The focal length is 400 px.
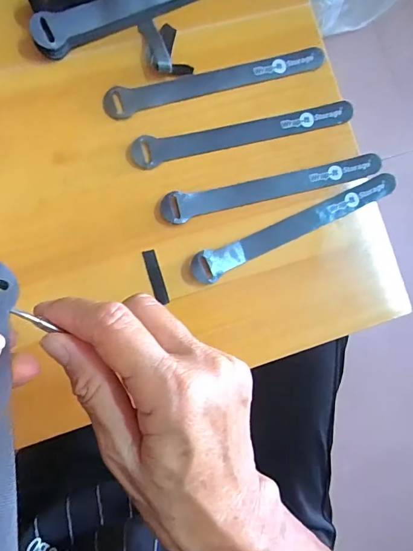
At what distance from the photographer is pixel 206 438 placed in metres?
0.164

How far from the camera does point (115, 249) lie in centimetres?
33.5

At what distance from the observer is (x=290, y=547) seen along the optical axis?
204mm

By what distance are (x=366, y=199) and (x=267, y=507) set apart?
0.877 feet

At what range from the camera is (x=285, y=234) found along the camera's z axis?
35.1cm

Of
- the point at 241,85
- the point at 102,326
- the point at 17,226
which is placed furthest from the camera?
the point at 241,85

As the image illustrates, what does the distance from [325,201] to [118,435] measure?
0.888 feet

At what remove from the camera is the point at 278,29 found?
0.368 m

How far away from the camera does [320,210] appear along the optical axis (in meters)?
0.354

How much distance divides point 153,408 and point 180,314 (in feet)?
0.585

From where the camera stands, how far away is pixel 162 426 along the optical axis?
15.7 centimetres

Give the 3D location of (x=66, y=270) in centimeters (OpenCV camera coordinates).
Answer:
(-11.5, -0.4, 32.9)

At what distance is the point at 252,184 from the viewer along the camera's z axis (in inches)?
14.04

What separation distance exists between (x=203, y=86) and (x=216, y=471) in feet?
1.023

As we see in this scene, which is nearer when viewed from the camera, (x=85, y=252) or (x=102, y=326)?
(x=102, y=326)

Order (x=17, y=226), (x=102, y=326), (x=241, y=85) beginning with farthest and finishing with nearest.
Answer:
1. (x=241, y=85)
2. (x=17, y=226)
3. (x=102, y=326)

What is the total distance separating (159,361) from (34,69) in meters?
0.303

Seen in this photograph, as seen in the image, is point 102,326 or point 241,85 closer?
point 102,326

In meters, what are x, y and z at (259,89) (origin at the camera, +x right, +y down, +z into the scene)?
(0.048, -0.167, 0.361)

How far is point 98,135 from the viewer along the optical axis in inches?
13.39

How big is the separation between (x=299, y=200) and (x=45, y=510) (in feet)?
1.129

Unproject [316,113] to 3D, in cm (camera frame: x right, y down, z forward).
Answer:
(9.9, -14.5, 36.0)

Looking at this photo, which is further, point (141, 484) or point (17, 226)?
point (17, 226)
